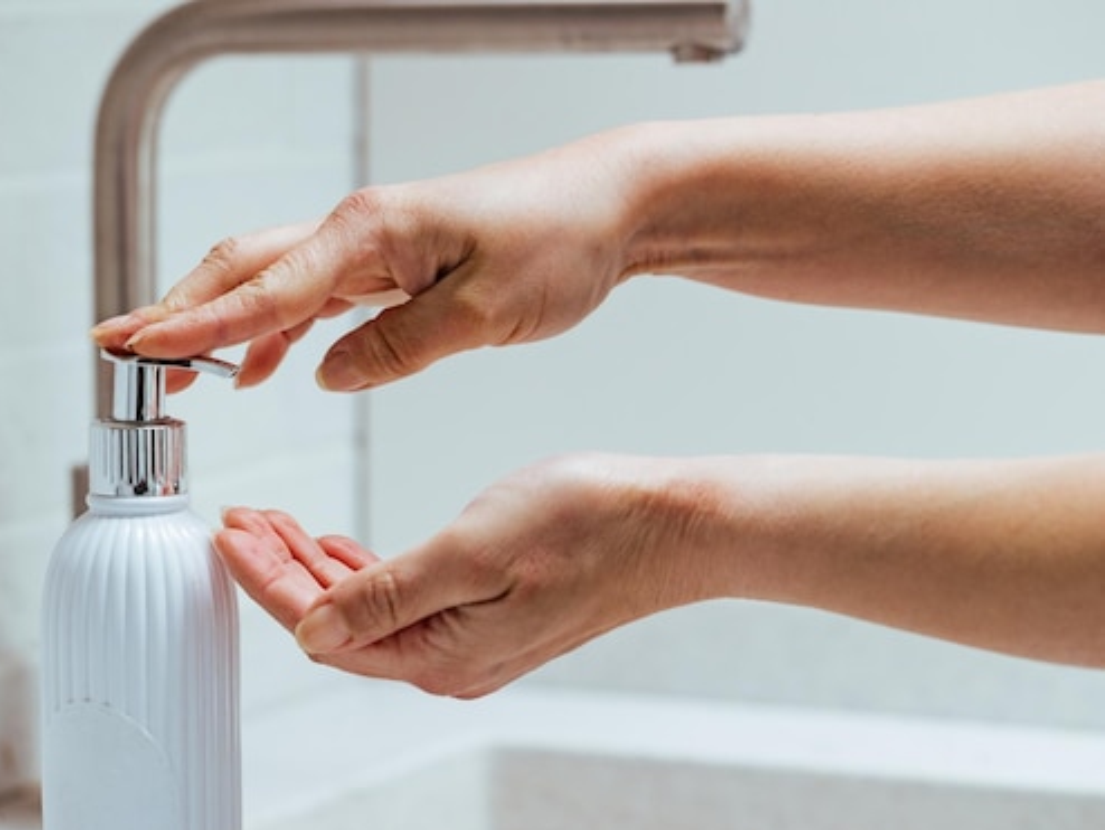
| the pump nozzle located at (x=144, y=428) observed depth | 112 cm. |
| depth of point (x=1063, y=640) | 114 cm. |
| depth of point (x=146, y=690) | 112 cm. |
| range to point (x=880, y=522) | 114 cm. |
